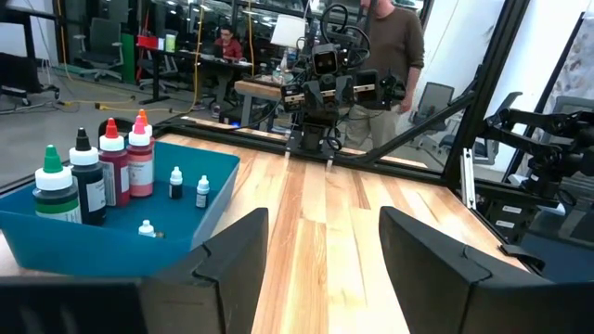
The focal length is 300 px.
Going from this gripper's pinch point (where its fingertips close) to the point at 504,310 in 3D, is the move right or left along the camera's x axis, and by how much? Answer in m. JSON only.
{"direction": "right", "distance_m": 0.024}

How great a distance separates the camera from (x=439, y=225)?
1.836 ft

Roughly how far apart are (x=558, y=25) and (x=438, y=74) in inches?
46.70

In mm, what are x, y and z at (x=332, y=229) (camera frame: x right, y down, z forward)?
(53, 94, 475)

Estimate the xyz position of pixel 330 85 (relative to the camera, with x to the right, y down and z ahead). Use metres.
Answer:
(0.060, -0.160, 0.570)

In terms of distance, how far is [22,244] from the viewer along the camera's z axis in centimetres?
28.2

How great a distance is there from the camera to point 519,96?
10.383ft

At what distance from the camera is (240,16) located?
3.53m

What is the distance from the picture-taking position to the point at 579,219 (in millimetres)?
1407

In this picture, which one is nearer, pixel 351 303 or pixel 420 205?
pixel 351 303

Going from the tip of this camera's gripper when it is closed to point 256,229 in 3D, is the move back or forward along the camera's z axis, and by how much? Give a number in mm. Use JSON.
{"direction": "back", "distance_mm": 24}

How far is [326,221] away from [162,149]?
0.30m

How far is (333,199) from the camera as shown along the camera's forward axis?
0.58 metres

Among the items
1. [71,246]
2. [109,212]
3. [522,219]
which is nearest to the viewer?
[71,246]

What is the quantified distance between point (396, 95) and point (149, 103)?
391.4cm

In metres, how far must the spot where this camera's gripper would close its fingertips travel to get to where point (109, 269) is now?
0.27

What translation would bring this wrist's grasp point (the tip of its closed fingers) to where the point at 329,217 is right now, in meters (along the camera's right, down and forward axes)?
(0.041, 0.061, 0.402)

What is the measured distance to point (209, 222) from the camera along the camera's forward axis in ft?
1.16

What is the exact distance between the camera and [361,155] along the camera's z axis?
78.1 cm

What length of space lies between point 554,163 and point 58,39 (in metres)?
4.97

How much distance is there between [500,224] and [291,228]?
25.60 inches

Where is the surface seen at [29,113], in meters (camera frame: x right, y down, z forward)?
(-2.845, -0.596, 3.136)

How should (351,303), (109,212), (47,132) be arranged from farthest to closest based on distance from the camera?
(47,132) → (109,212) → (351,303)

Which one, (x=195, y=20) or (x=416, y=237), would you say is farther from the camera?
(x=195, y=20)

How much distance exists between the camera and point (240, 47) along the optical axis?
3535 millimetres

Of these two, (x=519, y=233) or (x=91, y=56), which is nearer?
(x=519, y=233)

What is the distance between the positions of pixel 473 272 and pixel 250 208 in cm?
44.6
